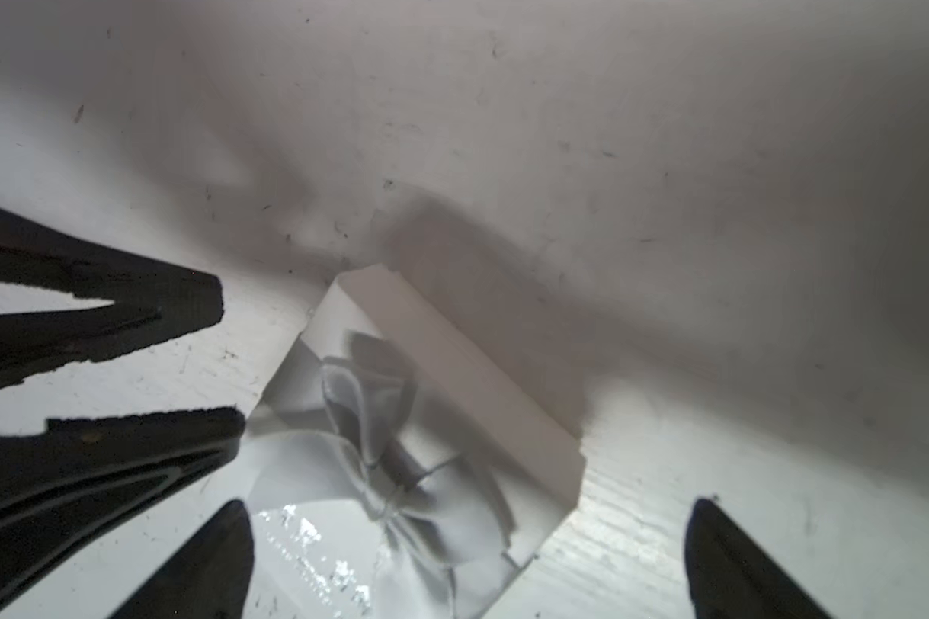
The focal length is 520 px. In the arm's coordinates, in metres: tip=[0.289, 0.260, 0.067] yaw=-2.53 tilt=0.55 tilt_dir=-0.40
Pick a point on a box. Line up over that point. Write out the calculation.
Box: at (414, 416)
Going straight down, the gripper lands at: (501, 477)
Offset right in the image ≈ -0.020 m
Offset up in the image ≈ 0.012 m
Image right, in the arm's axes = (cos(yaw), sin(yaw)) = (cos(-2.53), sin(-2.53)) = (-0.819, -0.574)
Image up, in the arm's axes = (-sin(yaw), cos(yaw)) = (0.574, -0.819)
Move = offset right × image right + offset up × image up = -0.020 × (-0.819, -0.574) + 0.012 × (0.574, -0.819) = (0.023, 0.002) m
Target = tip + move = (0.289, 0.260) + (0.023, 0.002) = (0.312, 0.262) m
Distance to move = √(0.023² + 0.002²) = 0.023 m
Lined up before moving (within 0.02 m)? 0.023 ≥ 0.02, so no
